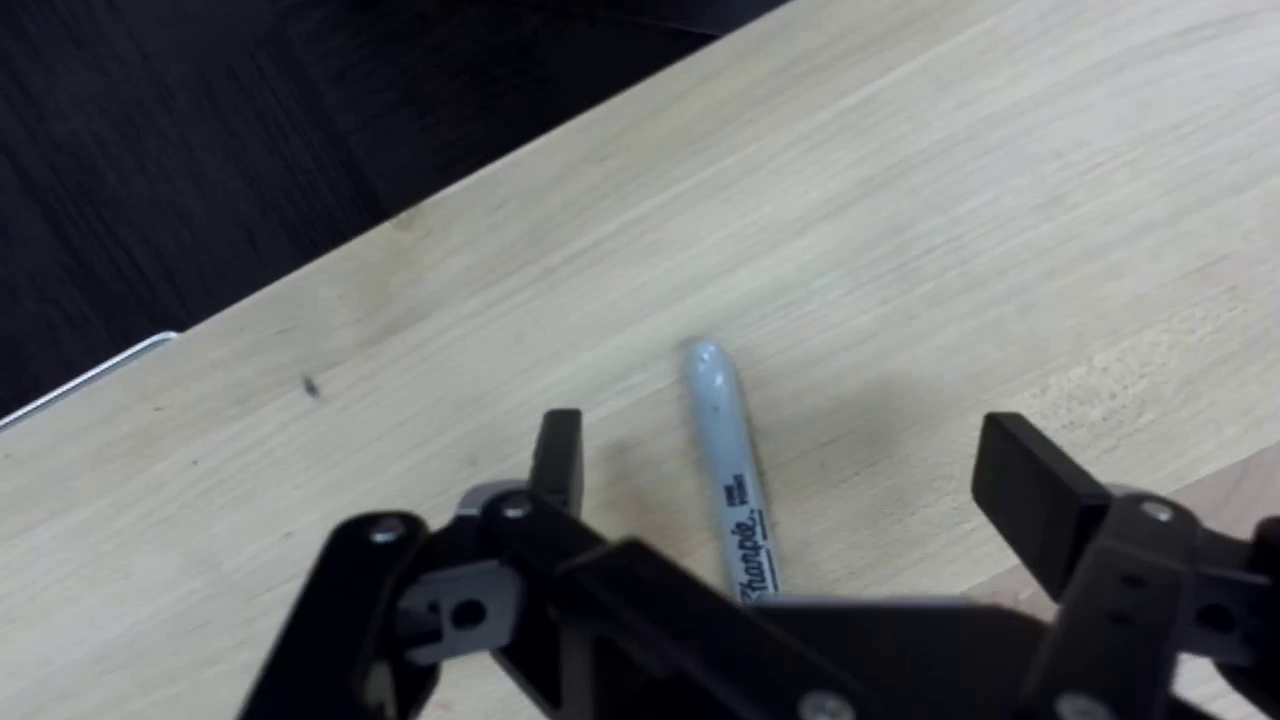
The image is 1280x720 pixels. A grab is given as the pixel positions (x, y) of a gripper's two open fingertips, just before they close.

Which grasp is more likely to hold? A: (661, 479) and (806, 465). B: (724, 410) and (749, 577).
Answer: A

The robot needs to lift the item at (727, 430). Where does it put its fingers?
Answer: [[663, 482], [796, 453]]

